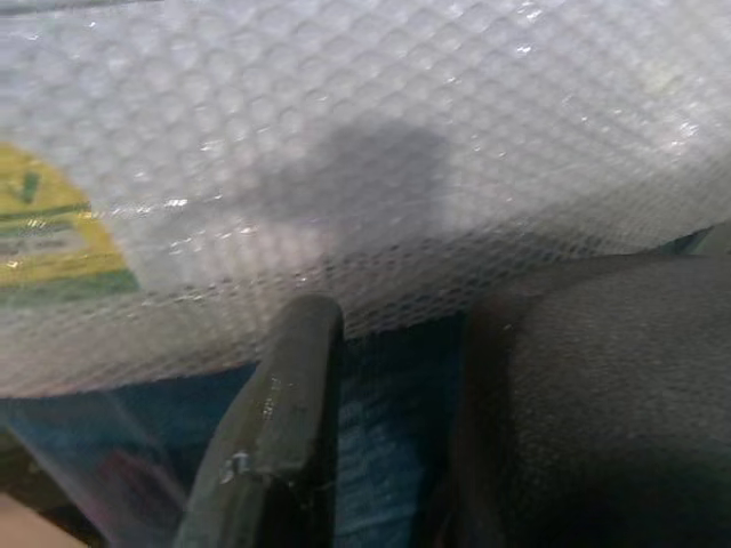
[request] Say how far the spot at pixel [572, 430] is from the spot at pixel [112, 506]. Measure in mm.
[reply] 317
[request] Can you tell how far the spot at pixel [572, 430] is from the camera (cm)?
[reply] 8.3
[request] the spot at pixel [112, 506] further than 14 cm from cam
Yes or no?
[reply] Yes.
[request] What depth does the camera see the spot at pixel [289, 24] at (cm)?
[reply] 12.3
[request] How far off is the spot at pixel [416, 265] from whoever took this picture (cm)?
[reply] 20.6
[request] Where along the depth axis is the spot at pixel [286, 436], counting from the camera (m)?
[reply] 0.062
